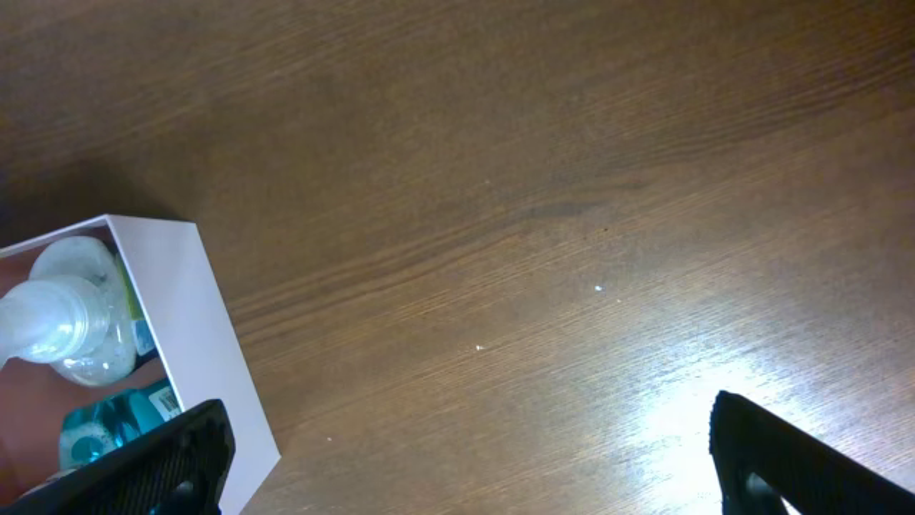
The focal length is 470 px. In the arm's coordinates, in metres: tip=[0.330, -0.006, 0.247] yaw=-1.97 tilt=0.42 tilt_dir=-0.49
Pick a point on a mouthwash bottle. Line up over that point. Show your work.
Mouthwash bottle: pixel (106, 424)
Spot straight below the gripper: (442, 299)
Gap right in the picture ≈ -0.170 m
Gap up in the picture ≈ -0.051 m
Picture right, in the arm's axes = (cos(yaw), sin(yaw)) = (cos(-1.97), sin(-1.97)) = (-0.389, -0.921)
Picture up, in the arm's axes = (-sin(yaw), cos(yaw)) = (0.921, -0.389)
Move = gap right × picture right + gap up × picture up = -0.170 × (-0.389, -0.921) + (-0.051) × (0.921, -0.389) = (0.019, 0.176) m
Goal = tip + move = (0.330, -0.006) + (0.019, 0.176) = (0.349, 0.170) m
Length of the move = √(0.019² + 0.176²) = 0.177 m
Lined up before the move (within 0.02 m)? 0.177 ≥ 0.02, so no
